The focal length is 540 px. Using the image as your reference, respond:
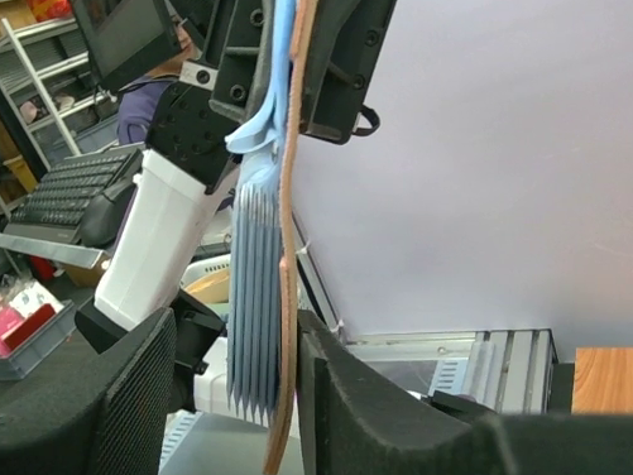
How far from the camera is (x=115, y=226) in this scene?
21.59 inches

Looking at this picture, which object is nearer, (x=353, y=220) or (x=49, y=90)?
(x=353, y=220)

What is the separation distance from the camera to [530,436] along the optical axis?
3.4 centimetres

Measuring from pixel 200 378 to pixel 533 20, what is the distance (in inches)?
18.28

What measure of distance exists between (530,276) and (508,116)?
202 mm

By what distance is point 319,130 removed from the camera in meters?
0.22

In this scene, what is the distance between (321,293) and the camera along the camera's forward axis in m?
0.81

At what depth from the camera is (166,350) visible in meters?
0.13

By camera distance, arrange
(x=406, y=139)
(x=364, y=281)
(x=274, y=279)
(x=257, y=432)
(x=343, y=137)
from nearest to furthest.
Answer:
1. (x=274, y=279)
2. (x=343, y=137)
3. (x=406, y=139)
4. (x=257, y=432)
5. (x=364, y=281)

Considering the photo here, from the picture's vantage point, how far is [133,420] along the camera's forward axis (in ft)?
0.32

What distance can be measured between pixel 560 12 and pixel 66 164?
26.57 inches

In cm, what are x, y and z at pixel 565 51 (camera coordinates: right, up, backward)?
(24.0, 18.1, -56.0)

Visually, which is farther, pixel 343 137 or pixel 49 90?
pixel 49 90

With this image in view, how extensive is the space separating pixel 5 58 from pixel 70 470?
14.870 ft

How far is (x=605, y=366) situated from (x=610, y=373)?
1.0 cm

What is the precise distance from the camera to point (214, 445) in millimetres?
727

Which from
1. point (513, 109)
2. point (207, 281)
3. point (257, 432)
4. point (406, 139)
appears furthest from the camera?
point (207, 281)

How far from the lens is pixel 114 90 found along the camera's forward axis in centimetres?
75.7

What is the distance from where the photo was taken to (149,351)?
0.11 m

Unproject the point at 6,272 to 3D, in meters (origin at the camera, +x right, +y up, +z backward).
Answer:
(-2.383, -0.266, -3.933)

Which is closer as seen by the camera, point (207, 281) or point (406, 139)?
point (406, 139)

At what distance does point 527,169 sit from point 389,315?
284 mm

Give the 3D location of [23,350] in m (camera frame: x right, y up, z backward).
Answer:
(-1.799, -0.694, -3.135)
